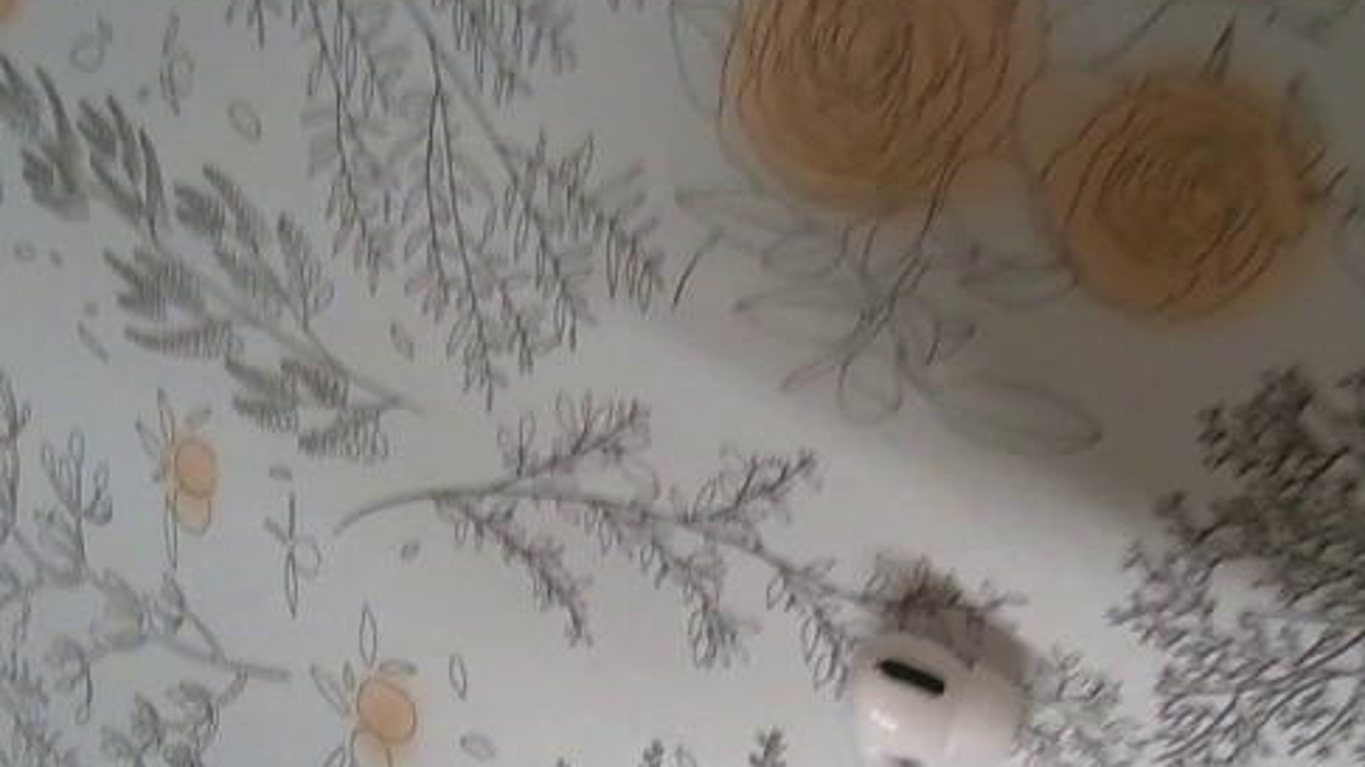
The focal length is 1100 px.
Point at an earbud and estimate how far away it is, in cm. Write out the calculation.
Location: (922, 706)
Endpoints: (861, 757), (1017, 732)
Span in pixels = sqrt((1017 - 861)^2 + (757 - 732)^2) = 158 px
Physical span ≈ 2.1 cm
Distance = focal length * physical span / span in pixels = 1100 * 2.1 / 158 = 14.6 cm
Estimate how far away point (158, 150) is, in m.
0.19
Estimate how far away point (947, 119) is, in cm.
13.4
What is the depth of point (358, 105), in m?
0.17
